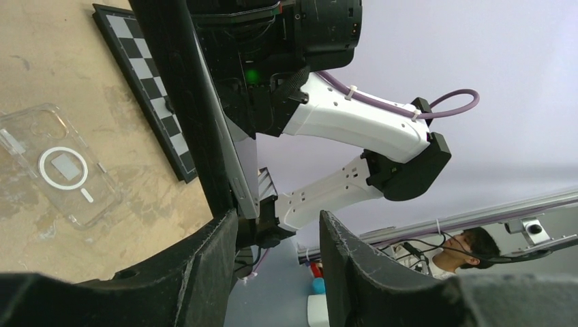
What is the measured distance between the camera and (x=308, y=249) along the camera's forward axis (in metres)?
0.933

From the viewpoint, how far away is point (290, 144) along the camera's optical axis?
0.843 m

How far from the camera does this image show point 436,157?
1.190ft

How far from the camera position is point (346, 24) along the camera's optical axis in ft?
0.747

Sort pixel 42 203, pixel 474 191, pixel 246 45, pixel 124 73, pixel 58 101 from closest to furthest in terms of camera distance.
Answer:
pixel 246 45 → pixel 42 203 → pixel 58 101 → pixel 124 73 → pixel 474 191

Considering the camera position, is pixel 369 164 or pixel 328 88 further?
pixel 369 164

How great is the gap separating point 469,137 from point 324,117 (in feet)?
1.939

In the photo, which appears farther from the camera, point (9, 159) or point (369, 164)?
point (369, 164)

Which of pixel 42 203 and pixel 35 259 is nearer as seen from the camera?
pixel 35 259

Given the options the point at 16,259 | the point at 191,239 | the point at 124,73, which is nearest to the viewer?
the point at 191,239

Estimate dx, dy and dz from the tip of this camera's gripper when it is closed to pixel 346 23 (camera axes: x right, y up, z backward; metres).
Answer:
(0.049, 0.136, -0.079)

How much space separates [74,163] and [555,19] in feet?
3.067

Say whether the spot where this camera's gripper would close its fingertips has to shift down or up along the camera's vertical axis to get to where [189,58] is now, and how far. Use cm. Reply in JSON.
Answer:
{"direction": "up", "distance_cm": 5.9}

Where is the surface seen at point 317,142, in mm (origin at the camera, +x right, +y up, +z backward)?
(68, 68, -823)

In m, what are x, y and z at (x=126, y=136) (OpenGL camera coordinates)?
(-0.263, 0.046, -0.457)

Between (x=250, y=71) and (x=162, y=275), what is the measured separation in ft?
0.729

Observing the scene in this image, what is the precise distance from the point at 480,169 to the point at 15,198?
895 mm

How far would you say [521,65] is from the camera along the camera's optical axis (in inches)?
26.10

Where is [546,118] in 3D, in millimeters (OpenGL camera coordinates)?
(597, 113, -684)

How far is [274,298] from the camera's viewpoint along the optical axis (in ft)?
2.331

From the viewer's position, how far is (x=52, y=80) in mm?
376

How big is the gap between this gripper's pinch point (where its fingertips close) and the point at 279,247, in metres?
0.700

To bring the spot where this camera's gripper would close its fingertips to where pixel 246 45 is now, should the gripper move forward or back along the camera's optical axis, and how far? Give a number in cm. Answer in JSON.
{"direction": "forward", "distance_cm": 8.6}

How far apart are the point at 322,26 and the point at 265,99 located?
0.078 m

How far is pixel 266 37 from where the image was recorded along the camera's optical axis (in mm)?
237

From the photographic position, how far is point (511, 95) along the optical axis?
2.247 feet

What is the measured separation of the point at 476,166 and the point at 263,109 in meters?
0.695
